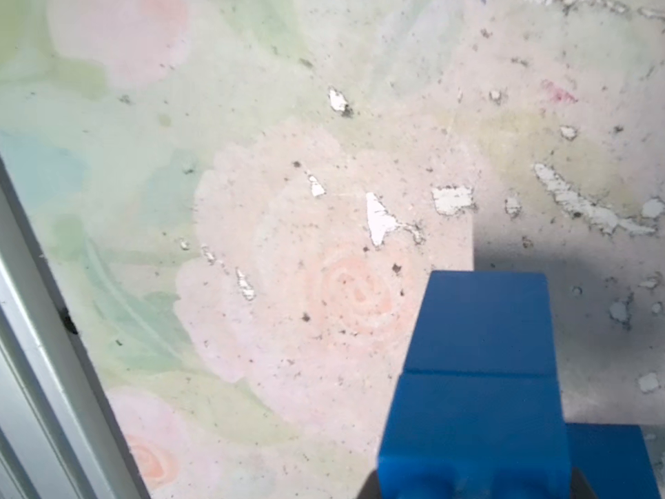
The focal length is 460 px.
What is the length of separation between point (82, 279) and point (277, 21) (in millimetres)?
115

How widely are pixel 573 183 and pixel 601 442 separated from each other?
0.286 ft

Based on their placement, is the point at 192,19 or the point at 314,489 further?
the point at 314,489

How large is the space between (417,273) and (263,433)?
97 millimetres

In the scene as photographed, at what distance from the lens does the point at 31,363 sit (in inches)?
8.67

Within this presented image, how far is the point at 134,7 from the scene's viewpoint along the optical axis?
0.141 m

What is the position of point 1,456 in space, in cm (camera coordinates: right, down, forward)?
(-13.7, 8.3, 25.7)

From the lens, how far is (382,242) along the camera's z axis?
0.148 metres

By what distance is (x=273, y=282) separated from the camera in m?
0.168

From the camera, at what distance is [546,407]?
0.083m

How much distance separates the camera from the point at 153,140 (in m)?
0.158

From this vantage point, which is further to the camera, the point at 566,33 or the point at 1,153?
the point at 1,153

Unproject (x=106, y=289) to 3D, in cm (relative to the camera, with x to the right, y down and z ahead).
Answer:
(-7.4, 1.2, 19.2)

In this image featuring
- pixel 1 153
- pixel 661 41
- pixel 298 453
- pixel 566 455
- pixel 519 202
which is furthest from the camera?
pixel 298 453

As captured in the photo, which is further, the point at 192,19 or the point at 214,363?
the point at 214,363

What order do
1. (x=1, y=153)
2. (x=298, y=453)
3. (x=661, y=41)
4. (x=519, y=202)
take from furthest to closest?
(x=298, y=453)
(x=1, y=153)
(x=519, y=202)
(x=661, y=41)

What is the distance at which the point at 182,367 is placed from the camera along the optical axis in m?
0.199

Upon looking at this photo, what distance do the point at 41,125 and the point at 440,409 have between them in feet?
0.482

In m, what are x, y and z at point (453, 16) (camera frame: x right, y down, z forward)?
(0.031, -0.056, 0.112)

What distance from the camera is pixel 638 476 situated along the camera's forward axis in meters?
0.133

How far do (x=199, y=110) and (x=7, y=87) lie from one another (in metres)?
0.058

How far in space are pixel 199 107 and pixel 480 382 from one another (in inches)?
4.25

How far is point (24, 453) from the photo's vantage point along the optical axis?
0.249 metres
